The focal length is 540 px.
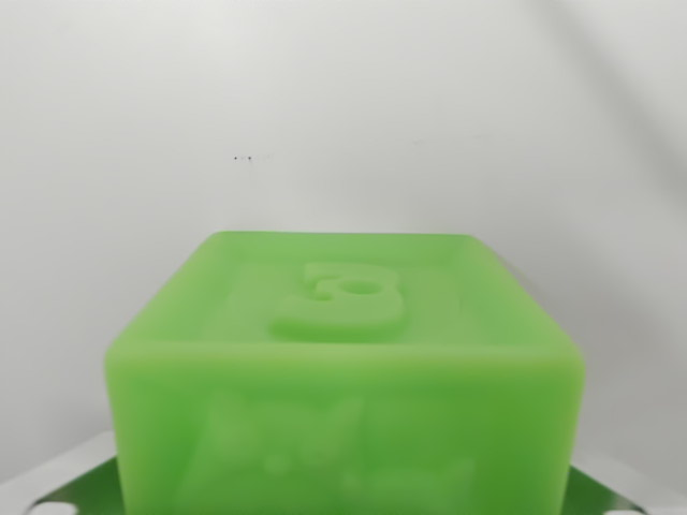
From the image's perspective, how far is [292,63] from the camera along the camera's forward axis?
10.2 centimetres

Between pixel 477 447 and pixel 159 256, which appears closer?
pixel 477 447

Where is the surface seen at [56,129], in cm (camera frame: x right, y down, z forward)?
(-5.7, -2.5, 10.5)

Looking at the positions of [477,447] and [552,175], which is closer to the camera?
[477,447]

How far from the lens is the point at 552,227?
111mm

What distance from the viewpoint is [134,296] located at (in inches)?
4.51

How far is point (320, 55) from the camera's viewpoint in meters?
0.101

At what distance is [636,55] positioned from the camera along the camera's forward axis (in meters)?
0.102

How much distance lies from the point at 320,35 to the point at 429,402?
6.8cm

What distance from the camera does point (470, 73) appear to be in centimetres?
10.3

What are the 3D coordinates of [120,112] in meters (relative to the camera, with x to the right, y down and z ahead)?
(-0.044, -0.028, 0.104)

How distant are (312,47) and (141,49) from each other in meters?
0.032

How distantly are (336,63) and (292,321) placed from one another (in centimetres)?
5.1

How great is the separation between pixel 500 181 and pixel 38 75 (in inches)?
3.55

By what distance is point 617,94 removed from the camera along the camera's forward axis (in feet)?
0.341

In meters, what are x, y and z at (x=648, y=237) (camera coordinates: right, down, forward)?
(0.061, -0.004, 0.112)

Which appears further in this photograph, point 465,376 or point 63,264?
point 63,264

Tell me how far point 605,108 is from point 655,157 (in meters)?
0.014

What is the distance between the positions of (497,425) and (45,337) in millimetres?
95

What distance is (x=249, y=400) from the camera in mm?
71

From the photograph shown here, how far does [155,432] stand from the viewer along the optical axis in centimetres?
7.2
